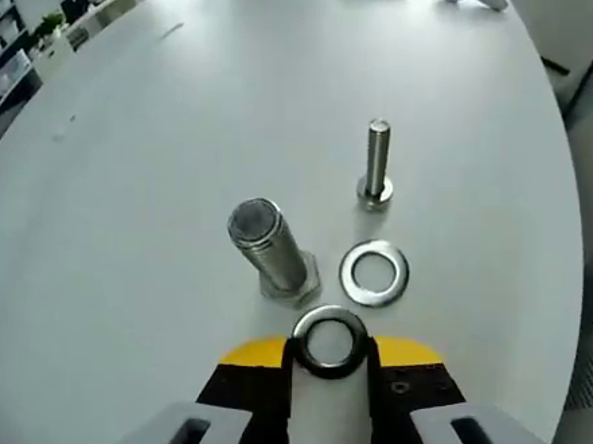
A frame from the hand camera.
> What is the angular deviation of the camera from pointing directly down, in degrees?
about 30°
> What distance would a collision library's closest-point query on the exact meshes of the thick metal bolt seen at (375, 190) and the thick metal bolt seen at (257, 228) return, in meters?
about 0.041 metres
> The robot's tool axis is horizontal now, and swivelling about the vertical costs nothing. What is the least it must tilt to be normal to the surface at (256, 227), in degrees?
about 85°
